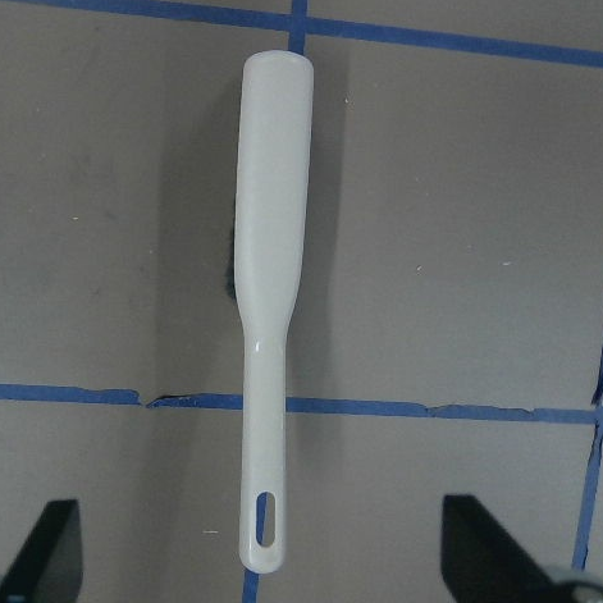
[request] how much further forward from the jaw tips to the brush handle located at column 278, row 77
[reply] about 168 millimeters
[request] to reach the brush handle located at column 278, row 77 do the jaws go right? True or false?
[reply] true
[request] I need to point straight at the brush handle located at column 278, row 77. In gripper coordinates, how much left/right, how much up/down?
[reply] right: 21 millimeters / up: 159 millimeters
